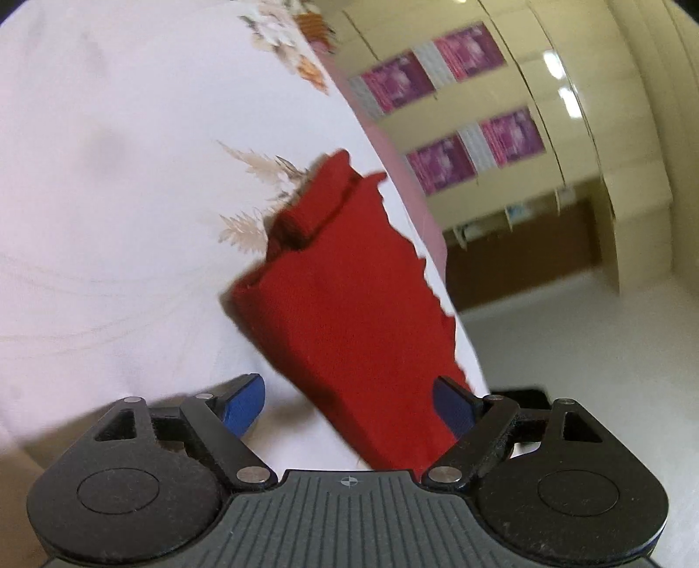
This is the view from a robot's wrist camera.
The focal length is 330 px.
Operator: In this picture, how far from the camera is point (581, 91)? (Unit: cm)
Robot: 163.5 cm
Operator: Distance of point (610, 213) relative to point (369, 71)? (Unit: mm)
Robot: 2406 mm
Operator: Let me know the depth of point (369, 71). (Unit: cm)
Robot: 205.4 cm
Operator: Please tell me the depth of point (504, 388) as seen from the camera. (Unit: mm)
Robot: 2666 mm
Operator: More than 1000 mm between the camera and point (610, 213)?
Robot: yes
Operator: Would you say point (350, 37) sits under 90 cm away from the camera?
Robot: no
